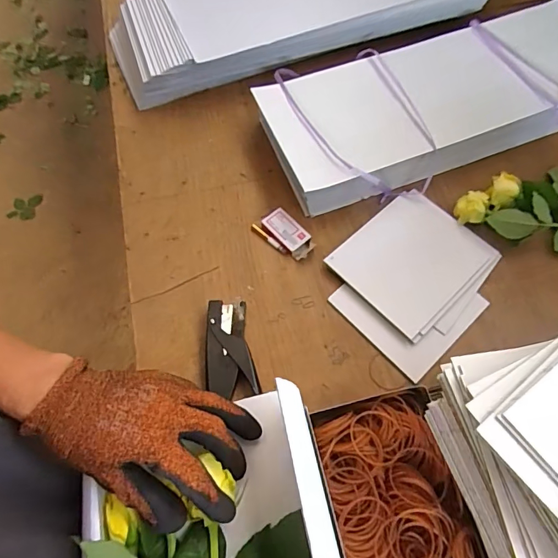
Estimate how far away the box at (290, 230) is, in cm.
61.3
